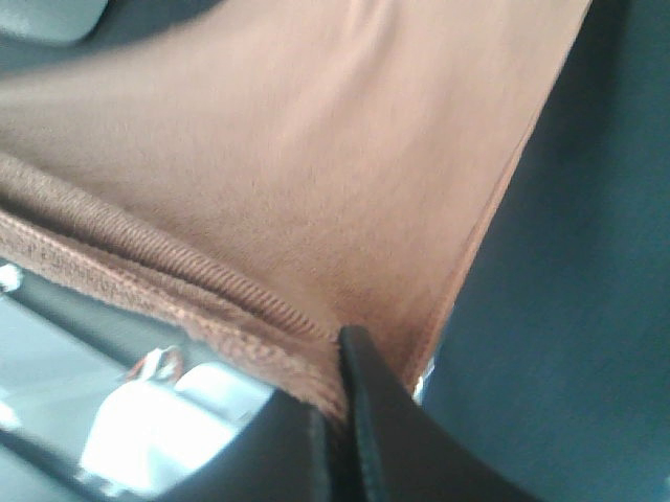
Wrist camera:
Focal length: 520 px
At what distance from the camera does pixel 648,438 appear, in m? 0.364
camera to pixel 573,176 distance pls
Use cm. 39.6
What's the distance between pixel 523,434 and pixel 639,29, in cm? 31.3
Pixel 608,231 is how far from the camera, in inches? 15.2
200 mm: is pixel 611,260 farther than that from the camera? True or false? true
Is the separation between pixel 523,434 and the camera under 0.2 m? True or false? false
